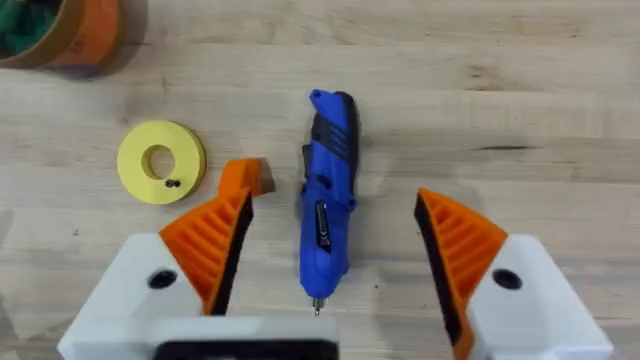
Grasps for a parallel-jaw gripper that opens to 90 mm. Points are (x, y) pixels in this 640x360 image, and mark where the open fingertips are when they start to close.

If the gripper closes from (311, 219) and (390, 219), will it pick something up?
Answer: No

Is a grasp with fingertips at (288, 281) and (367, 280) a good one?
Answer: No

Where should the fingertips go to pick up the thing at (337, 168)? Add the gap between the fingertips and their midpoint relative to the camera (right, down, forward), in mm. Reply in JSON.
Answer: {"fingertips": [[292, 191], [367, 192]], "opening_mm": 77, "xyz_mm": [6, 18, 373]}

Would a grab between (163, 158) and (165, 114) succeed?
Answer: Yes

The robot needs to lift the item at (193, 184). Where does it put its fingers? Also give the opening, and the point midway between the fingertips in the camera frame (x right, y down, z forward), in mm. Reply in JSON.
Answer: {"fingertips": [[164, 111], [164, 159]], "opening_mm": 51, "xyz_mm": [-170, -41, 390]}

